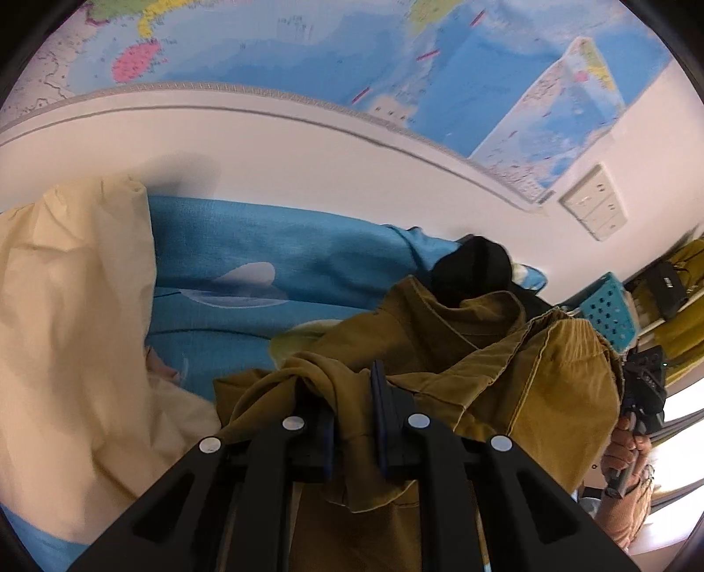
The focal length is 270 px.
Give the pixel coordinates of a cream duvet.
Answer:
(66,330)

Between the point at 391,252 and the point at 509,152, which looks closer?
the point at 509,152

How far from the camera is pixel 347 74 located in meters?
0.129

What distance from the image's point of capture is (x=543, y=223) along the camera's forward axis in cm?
30.4

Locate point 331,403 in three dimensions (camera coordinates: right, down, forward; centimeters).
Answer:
(-0.8, 3.3, 8.6)

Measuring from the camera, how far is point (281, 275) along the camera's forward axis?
10.12 inches

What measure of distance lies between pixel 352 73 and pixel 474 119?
0.104 meters

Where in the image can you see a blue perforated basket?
(610, 308)

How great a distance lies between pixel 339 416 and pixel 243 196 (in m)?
0.208

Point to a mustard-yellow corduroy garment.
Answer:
[493,352]

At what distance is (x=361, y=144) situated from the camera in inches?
7.43

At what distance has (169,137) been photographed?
0.138 m

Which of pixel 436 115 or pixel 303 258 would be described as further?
pixel 303 258

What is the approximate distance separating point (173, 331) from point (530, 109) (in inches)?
13.84

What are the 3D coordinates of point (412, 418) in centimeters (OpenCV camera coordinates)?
(1.8, 3.5, 7.7)

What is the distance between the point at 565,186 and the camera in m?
0.231

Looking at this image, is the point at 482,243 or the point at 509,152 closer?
the point at 509,152

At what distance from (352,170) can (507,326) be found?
0.691 feet

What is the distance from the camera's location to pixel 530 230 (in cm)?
32.0

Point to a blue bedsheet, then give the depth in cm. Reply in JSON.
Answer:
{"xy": [273, 273], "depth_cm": 25.2}

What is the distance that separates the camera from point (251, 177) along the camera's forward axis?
19.7cm
